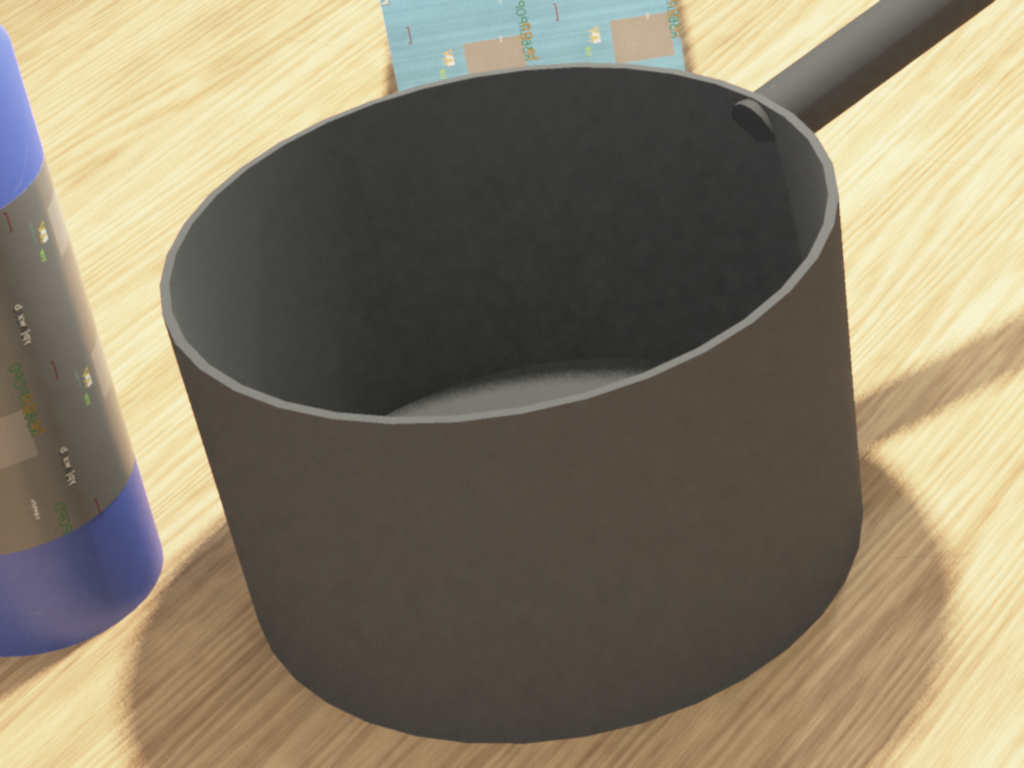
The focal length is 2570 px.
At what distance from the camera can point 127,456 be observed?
2.644 feet

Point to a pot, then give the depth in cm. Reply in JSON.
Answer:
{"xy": [522, 301], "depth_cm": 87.5}

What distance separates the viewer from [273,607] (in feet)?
2.487

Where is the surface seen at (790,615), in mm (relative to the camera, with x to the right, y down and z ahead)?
(81, 67, 744)

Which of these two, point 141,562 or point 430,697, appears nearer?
point 430,697

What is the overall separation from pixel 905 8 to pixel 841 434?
14.5cm

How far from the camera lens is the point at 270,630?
77.6cm

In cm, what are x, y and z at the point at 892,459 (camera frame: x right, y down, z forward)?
(12.1, 2.4, 81.7)

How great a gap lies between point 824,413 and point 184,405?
0.896ft

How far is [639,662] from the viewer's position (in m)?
0.720

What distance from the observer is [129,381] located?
0.931 meters

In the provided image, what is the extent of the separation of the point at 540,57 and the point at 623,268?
0.648 ft

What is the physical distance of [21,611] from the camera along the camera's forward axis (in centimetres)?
79.6

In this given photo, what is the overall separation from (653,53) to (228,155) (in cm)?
18.1

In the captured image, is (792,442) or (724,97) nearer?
(792,442)

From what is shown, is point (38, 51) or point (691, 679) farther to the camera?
point (38, 51)

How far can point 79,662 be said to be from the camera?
79.8 cm

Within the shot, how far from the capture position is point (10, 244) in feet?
2.422
